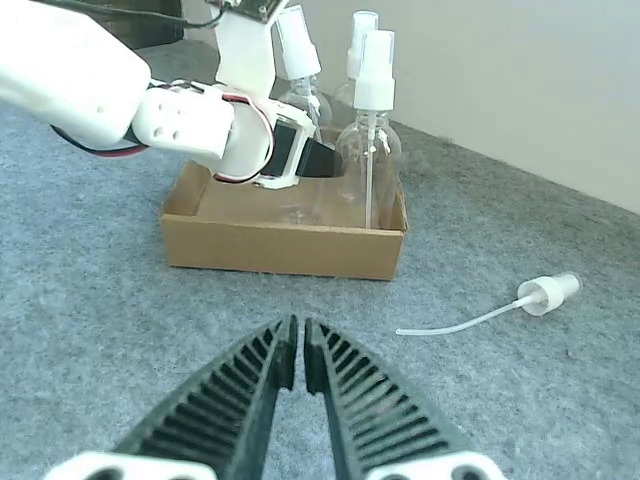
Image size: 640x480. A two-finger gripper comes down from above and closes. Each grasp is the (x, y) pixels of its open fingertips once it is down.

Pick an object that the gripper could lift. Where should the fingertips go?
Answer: [[523, 269], [583, 339]]

